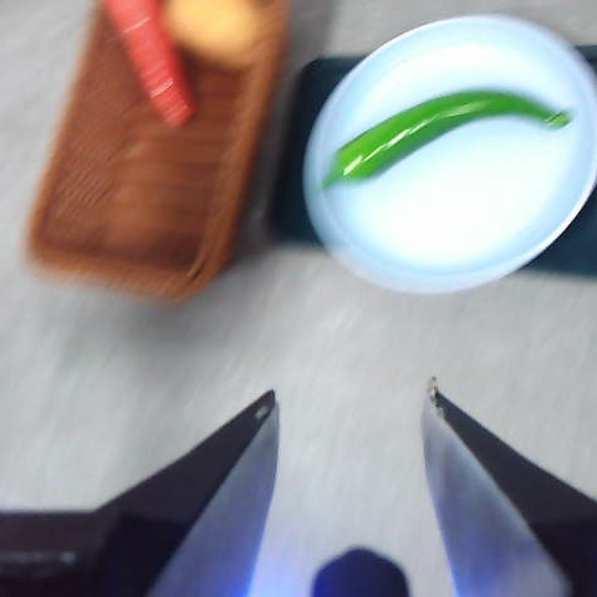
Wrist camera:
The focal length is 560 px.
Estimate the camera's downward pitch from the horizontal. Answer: 61°.
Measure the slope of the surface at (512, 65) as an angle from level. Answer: 29°.
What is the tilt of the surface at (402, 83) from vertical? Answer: 63°.
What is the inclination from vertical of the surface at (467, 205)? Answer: 89°.
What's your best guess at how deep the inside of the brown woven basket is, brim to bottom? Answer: 5.5 cm.
